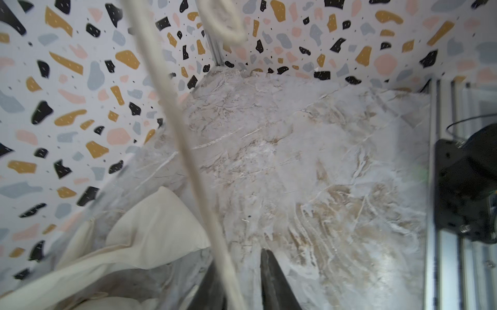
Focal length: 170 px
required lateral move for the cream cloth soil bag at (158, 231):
left
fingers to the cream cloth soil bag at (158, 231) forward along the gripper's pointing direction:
0.16 m
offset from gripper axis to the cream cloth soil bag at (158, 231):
left by 0.15 m, down by 0.15 m
